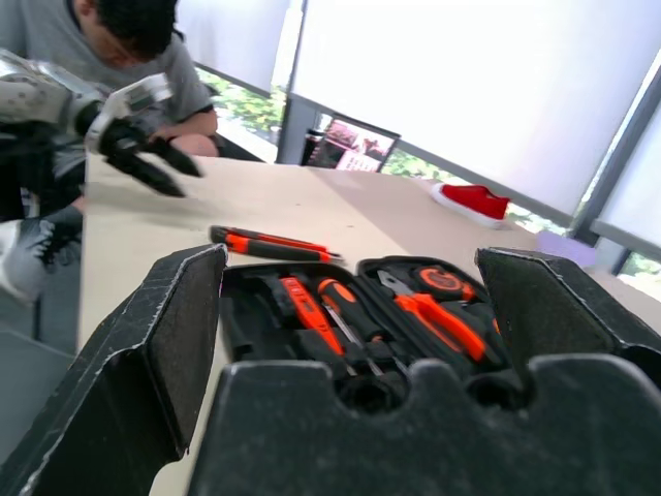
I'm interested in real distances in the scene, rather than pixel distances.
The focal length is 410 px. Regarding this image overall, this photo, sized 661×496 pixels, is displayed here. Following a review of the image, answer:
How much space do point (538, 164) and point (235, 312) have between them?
2.531ft

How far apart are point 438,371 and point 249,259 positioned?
401 millimetres

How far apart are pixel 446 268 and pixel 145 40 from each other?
82.0 centimetres

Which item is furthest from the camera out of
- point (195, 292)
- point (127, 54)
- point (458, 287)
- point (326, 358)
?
point (127, 54)

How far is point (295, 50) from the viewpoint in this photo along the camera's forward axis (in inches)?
58.69

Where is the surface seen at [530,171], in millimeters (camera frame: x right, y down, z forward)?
(440, -162, 869)

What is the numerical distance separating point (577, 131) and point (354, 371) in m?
0.77

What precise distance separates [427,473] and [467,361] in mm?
311

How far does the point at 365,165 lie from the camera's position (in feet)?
3.87

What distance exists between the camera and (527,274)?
0.08 metres

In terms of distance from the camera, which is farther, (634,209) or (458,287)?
(634,209)

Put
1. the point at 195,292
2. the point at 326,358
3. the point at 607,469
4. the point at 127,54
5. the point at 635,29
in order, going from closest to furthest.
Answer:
the point at 607,469
the point at 195,292
the point at 326,358
the point at 635,29
the point at 127,54

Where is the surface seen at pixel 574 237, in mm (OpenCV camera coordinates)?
(498, -19, 807)

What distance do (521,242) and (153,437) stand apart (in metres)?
0.80

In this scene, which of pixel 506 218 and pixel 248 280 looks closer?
pixel 248 280

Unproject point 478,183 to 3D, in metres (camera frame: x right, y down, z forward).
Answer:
(0.362, -0.149, 0.960)

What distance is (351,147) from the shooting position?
1.22 m

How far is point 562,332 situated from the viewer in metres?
0.07

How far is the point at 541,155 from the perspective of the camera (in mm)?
853

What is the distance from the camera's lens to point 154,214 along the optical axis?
18.75 inches

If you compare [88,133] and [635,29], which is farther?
[635,29]

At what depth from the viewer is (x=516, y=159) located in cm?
89.1

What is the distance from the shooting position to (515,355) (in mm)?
85
